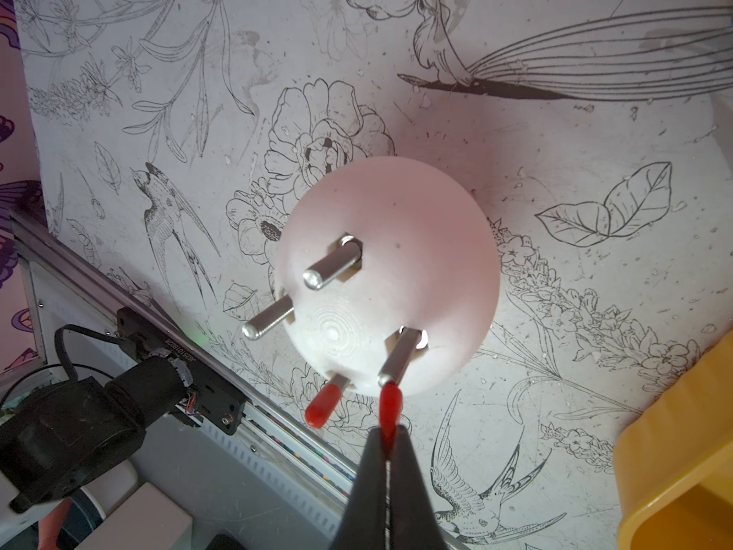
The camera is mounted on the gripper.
The point at (172, 261) vs the point at (685, 140): how much deeper into the scene is the first (m)? Leave out the unit.
=> 0.204
How far back from the lens is the point at (329, 385) (m)? Leave out the unit.
=> 0.133
how far is the point at (416, 421) from the point at (586, 329) in real life
Answer in m. Leave out the unit.
=> 0.160
So which is further, the point at (140, 531) or the point at (586, 329)?
=> point at (140, 531)
Quick one: depth of the point at (445, 343) (m)? Leave out the unit.
=> 0.123
